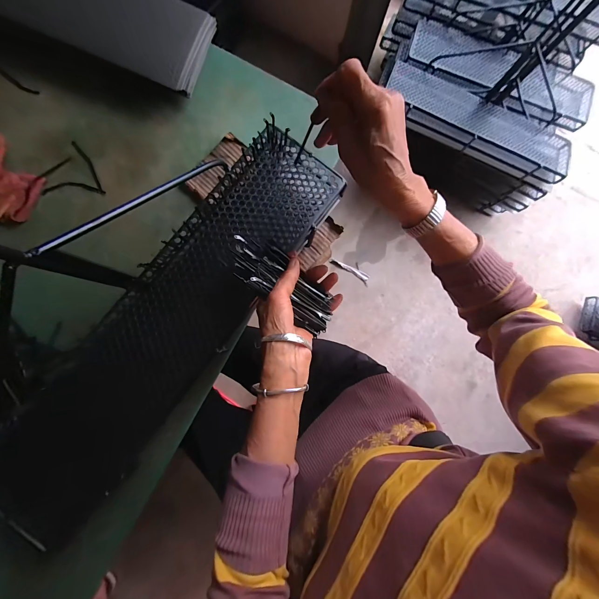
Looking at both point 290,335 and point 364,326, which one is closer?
point 290,335

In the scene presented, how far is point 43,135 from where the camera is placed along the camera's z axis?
0.441 m

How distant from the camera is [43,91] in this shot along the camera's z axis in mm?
457

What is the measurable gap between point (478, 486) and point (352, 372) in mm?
267

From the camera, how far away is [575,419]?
0.178 metres

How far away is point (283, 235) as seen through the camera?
15.12 inches

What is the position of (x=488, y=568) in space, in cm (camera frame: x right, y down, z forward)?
(11.0, 15.7, 15.8)

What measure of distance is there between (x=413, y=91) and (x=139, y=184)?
0.851 metres

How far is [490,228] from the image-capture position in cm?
117.8

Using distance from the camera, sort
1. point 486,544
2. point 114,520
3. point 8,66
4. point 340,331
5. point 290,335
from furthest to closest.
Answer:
point 340,331, point 8,66, point 114,520, point 290,335, point 486,544

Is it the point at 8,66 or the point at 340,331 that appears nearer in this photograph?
the point at 8,66

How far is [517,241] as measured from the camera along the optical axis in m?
1.164

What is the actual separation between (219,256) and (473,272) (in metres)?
0.316

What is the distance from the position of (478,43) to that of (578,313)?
3.547 feet

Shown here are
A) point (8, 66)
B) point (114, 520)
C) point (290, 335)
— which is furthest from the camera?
point (8, 66)

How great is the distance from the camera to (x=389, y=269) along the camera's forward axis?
3.548 feet

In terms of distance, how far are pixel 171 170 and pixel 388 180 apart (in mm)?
381

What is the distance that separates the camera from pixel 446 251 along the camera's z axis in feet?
0.998

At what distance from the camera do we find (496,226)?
3.807 ft

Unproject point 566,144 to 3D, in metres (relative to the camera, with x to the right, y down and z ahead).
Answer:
(0.838, -0.486, 0.849)

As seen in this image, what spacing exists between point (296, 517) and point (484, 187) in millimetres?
1238

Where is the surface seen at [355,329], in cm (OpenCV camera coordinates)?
(21.8, 11.8, 106.2)

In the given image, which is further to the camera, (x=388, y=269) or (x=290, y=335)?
(x=388, y=269)
